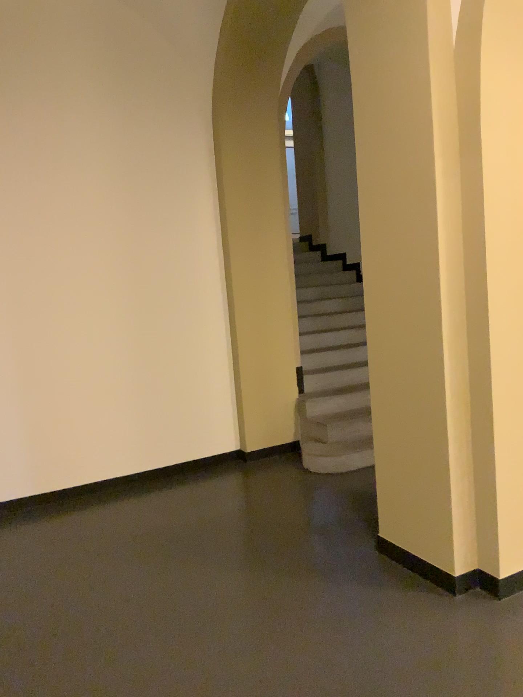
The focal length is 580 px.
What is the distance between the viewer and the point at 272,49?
458cm

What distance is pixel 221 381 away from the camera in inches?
193

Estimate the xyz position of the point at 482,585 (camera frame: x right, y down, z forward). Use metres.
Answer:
(1.00, 1.10, 2.61)

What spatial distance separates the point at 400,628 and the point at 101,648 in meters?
1.25

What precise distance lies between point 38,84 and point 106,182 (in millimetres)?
791

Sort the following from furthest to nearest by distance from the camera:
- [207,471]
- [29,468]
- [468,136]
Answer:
[207,471] > [29,468] > [468,136]

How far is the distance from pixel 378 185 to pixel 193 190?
2280 mm

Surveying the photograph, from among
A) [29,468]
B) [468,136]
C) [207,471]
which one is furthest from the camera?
[207,471]

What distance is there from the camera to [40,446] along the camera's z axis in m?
4.24

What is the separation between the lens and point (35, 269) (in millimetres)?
4160

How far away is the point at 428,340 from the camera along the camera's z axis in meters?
2.61

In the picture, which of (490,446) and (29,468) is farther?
(29,468)

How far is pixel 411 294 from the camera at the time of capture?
2695 mm

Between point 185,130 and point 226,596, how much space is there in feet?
11.4

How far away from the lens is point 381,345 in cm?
292

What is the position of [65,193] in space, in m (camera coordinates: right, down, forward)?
(-1.42, -1.08, 4.23)

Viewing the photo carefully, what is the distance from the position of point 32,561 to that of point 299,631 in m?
1.69

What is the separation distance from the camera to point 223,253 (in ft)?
15.8

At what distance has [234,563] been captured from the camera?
10.1 feet

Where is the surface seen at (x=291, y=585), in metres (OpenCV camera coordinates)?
(0.15, 1.18, 2.81)

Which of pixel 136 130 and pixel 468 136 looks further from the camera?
pixel 136 130

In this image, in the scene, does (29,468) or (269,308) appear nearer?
(29,468)

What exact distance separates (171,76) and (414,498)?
11.9 ft
